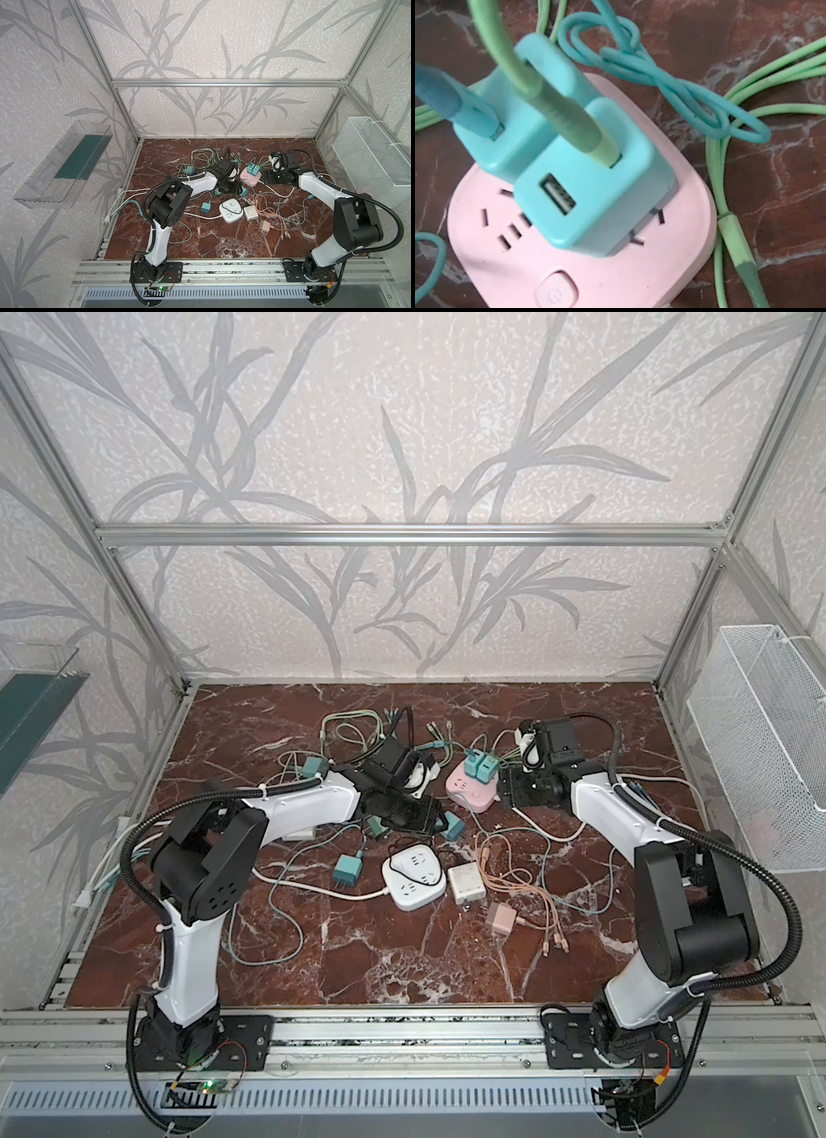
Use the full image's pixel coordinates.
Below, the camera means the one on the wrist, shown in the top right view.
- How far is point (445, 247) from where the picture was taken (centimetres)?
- 21.5 centimetres
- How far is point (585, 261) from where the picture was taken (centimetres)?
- 16.2 centimetres
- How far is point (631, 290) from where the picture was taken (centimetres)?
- 15.2 centimetres
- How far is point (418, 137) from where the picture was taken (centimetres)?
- 24.8 centimetres
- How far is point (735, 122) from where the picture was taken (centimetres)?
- 17.5 centimetres
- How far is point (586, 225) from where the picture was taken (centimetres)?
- 11.7 centimetres
